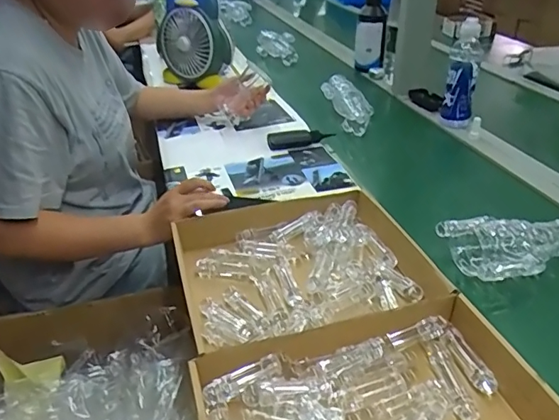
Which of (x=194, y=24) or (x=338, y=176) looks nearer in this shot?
(x=338, y=176)

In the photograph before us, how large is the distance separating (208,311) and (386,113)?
39.92 inches

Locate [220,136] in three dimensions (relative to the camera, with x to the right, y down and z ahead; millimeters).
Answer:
(-139, -173, 1166)

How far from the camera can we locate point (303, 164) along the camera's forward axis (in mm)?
1002

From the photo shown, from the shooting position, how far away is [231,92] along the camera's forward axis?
1.150 meters

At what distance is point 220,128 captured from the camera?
1183 mm

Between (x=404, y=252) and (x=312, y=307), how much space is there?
0.161 meters

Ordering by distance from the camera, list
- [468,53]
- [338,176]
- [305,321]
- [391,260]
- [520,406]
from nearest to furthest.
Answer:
1. [520,406]
2. [305,321]
3. [391,260]
4. [338,176]
5. [468,53]

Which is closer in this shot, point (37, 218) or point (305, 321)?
point (305, 321)

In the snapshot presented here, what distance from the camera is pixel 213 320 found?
0.616m

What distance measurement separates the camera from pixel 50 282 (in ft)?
3.039

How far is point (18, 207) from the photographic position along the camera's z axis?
2.456ft

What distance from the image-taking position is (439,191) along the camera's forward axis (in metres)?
1.273

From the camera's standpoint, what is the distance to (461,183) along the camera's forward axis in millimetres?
1238

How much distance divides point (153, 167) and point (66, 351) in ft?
1.974

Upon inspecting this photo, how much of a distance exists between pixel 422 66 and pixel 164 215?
87.9 centimetres

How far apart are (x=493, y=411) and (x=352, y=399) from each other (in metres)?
0.143

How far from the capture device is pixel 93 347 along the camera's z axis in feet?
2.740

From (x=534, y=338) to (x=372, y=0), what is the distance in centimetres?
114.5

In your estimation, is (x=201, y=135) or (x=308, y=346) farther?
(x=201, y=135)

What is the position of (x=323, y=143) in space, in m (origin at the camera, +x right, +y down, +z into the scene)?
(0.095, -0.143, 1.069)

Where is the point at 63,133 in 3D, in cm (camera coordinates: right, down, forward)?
(-37.0, -13.1, 85.0)

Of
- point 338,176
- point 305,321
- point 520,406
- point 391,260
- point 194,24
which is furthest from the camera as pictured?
point 194,24
